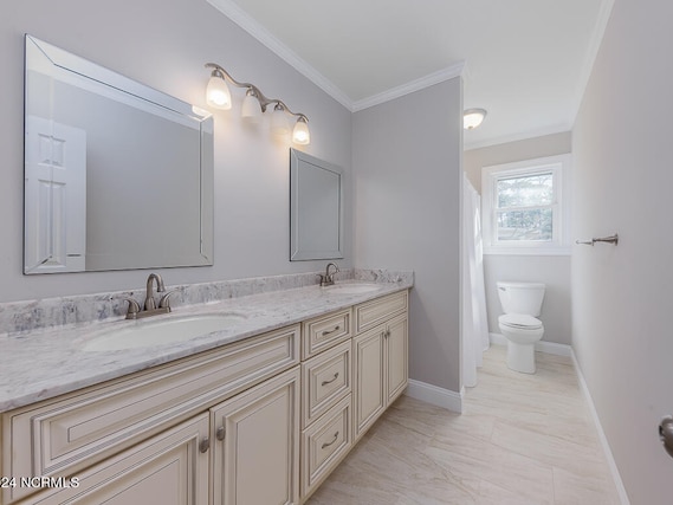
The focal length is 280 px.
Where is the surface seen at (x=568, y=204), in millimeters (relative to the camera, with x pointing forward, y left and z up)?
(2662, -2355, 492)

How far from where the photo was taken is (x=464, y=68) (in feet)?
6.09

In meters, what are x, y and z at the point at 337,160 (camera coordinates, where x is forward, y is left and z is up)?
(2.27, -0.02, 0.76)

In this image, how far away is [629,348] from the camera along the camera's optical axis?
103cm

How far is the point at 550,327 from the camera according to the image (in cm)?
275

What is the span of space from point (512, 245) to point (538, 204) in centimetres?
51

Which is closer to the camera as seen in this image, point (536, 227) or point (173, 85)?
point (173, 85)

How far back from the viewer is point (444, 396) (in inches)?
75.8

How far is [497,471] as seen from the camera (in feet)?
4.45

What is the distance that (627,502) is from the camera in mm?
1045

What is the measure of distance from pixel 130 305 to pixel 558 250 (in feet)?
11.5

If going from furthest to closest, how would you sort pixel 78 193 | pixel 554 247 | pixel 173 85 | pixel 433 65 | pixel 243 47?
1. pixel 554 247
2. pixel 433 65
3. pixel 243 47
4. pixel 173 85
5. pixel 78 193

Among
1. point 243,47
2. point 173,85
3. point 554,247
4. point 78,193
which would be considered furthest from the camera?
point 554,247

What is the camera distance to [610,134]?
1.28 metres

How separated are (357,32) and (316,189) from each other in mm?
978

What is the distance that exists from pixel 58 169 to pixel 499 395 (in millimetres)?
2788

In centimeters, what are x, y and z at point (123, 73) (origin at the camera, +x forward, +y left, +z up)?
(115, 84, 71)

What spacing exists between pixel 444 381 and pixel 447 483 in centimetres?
71

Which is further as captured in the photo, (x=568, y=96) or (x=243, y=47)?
(x=568, y=96)

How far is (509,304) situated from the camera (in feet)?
9.00

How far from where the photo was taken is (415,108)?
2.08 m

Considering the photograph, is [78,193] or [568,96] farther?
[568,96]

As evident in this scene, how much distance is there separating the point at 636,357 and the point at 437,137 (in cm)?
163
